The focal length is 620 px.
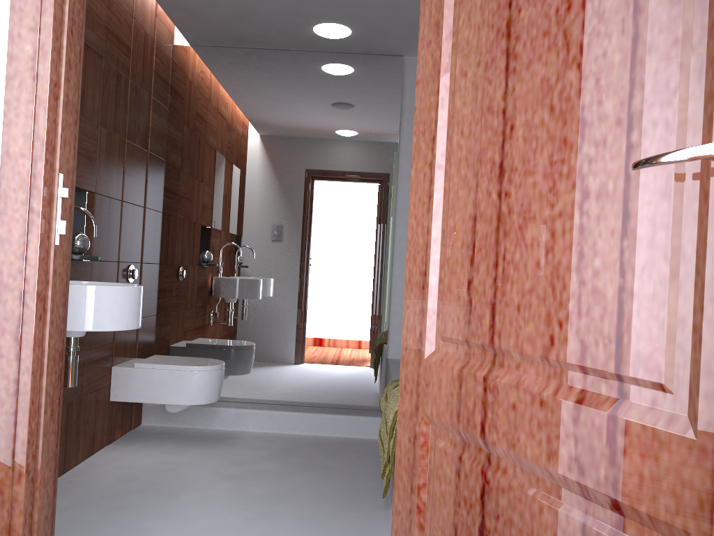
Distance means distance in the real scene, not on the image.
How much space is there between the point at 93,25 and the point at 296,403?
233 cm

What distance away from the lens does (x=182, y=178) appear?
3.83 meters

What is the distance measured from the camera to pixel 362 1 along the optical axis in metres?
3.09

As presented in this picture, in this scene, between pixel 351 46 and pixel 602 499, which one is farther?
pixel 351 46

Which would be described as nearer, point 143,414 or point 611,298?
point 611,298

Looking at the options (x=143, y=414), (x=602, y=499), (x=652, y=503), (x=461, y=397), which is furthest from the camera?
(x=143, y=414)

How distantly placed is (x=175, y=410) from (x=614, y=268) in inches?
118

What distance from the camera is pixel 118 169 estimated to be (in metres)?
3.14

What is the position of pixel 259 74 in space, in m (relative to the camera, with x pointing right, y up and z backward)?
(-0.61, 1.20, -3.83)

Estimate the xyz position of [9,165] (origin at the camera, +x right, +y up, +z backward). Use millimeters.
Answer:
(-641, 190, -1140)

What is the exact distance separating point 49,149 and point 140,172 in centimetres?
238

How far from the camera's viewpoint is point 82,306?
7.29ft

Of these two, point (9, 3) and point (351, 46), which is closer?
point (9, 3)

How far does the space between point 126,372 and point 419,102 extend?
259cm

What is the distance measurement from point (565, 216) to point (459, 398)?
334mm

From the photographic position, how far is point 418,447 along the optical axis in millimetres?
1048

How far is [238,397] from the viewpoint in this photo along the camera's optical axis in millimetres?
3812

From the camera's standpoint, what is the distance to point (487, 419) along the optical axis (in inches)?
34.6

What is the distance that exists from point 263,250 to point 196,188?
1.86 feet

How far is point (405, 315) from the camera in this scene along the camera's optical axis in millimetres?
1115

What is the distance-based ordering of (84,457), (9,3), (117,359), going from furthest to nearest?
(117,359) > (84,457) > (9,3)

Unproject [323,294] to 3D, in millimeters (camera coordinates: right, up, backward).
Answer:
(-204, -161, -3809)

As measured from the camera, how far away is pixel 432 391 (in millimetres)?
1016
